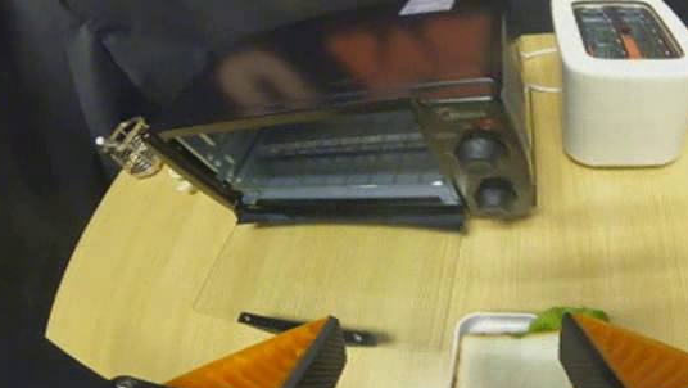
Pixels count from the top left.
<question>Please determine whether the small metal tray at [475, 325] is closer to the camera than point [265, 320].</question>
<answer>yes</answer>
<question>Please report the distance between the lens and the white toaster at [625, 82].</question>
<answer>25.9cm</answer>
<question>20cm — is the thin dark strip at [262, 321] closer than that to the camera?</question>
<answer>no</answer>
